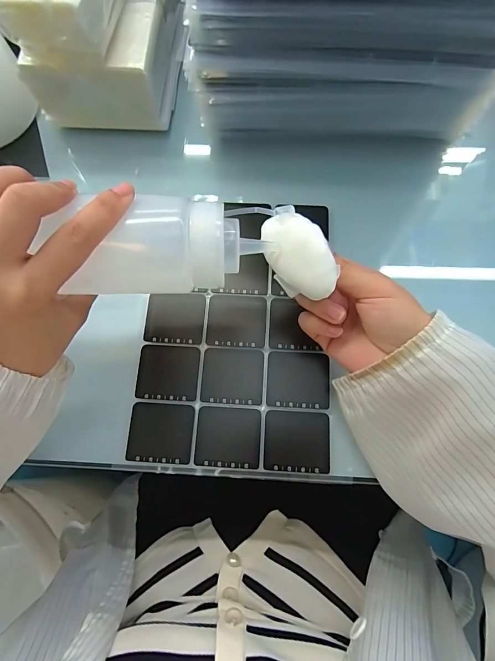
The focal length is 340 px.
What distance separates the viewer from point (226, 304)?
33.1 centimetres

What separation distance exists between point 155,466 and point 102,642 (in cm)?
11.7

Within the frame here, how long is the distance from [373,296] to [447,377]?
0.226ft

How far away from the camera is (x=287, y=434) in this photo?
0.296 m

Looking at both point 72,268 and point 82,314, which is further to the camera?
point 82,314

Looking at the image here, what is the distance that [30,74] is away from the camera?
1.090 feet

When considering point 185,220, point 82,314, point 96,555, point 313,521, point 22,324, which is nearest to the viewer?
point 22,324

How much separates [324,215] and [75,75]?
276mm

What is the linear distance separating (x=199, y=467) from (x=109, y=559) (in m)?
0.173

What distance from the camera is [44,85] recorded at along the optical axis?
0.345 m

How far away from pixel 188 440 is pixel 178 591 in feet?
0.522

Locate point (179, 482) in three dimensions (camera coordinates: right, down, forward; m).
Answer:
(-0.095, 0.210, 0.475)

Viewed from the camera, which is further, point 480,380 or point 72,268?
point 480,380

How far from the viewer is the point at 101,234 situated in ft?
0.634

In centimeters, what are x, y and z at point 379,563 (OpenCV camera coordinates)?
(12.9, 22.7, 33.3)

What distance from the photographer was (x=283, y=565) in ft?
1.111

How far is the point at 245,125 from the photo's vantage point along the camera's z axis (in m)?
0.363

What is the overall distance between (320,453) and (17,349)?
235mm

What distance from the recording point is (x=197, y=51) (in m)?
0.298

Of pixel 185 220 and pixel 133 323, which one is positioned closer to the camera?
pixel 185 220

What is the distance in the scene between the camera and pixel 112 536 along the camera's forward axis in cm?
39.7

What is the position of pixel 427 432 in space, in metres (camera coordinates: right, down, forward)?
(0.123, 0.070, 0.234)

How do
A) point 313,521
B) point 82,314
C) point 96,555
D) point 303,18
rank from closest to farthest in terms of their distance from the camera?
point 82,314, point 303,18, point 96,555, point 313,521
